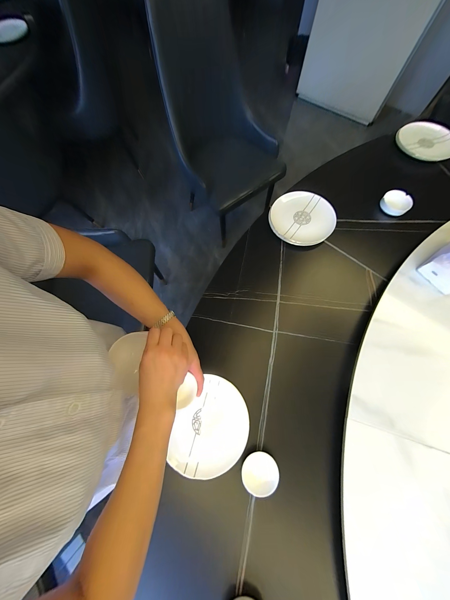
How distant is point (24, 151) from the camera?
130.0 centimetres

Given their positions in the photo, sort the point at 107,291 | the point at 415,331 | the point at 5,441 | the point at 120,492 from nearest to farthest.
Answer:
the point at 5,441 < the point at 120,492 < the point at 107,291 < the point at 415,331

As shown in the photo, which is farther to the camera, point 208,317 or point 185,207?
point 185,207

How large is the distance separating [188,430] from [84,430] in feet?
1.01

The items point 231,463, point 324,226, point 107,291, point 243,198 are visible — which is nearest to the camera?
point 107,291

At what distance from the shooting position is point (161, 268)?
1.55m

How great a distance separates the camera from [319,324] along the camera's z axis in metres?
0.63

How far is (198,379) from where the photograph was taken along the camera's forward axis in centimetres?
42.8

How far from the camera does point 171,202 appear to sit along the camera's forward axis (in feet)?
5.71

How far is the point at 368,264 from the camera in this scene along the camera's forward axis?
0.60m

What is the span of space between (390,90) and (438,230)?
6.523 ft

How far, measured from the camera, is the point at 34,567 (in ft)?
0.49

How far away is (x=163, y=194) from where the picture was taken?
180.2 cm

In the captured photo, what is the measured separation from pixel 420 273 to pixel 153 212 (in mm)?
1887

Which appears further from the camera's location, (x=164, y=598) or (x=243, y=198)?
(x=243, y=198)

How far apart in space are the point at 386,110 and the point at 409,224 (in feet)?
6.58

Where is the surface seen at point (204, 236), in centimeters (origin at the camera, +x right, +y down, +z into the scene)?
(-14.8, -46.8, 147.5)

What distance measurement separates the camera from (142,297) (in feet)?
1.20

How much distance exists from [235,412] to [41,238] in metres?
0.47

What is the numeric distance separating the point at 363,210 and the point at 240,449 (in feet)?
2.99

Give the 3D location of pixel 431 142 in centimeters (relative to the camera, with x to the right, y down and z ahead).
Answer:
(75.8, -57.9, 73.7)

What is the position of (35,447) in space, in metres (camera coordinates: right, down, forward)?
(-0.158, 0.123, 0.167)

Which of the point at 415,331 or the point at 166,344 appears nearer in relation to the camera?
the point at 166,344
